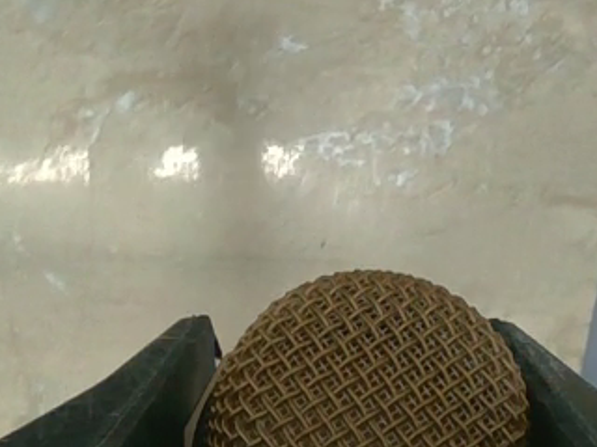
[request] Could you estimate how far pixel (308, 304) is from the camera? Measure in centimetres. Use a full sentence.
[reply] Judging by eye, pixel (308, 304) is 11.6 centimetres from the camera.
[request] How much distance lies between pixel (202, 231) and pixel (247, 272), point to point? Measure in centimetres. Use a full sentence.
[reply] The distance from pixel (202, 231) to pixel (247, 272) is 2.3 centimetres.
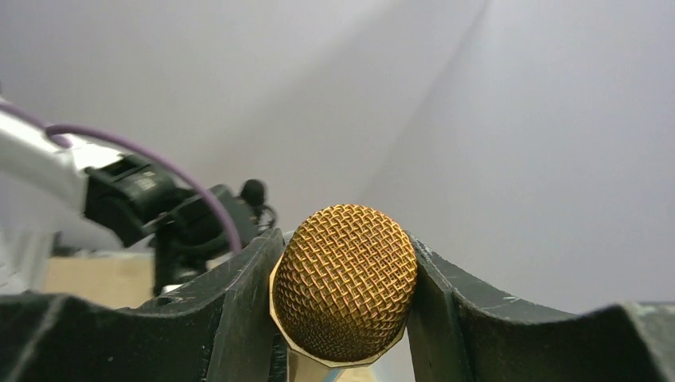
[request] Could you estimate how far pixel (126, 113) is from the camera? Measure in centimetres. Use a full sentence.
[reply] Judging by eye, pixel (126, 113) is 68.8 centimetres from the camera.
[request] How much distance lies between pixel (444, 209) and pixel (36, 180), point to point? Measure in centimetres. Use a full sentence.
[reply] The distance from pixel (444, 209) to pixel (36, 180) is 80.9 centimetres.
